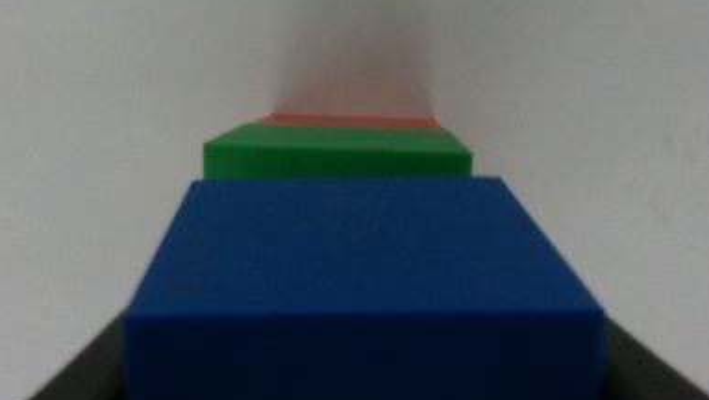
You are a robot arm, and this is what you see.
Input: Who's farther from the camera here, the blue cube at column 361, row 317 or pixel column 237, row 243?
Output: Between the blue cube at column 361, row 317 and pixel column 237, row 243, the more distant from the lens is pixel column 237, row 243.
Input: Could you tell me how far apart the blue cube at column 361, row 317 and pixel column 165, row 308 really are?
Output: The 3D distance between the blue cube at column 361, row 317 and pixel column 165, row 308 comes to 2.3 centimetres.
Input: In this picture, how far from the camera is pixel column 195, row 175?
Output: The camera depth at pixel column 195, row 175 is 24.8 centimetres.
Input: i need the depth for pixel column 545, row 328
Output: The depth of pixel column 545, row 328 is 10.2 centimetres.
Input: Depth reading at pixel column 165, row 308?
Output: The distance from the camera to pixel column 165, row 308 is 9.9 centimetres.
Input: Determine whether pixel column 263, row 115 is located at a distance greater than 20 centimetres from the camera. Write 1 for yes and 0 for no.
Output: 1
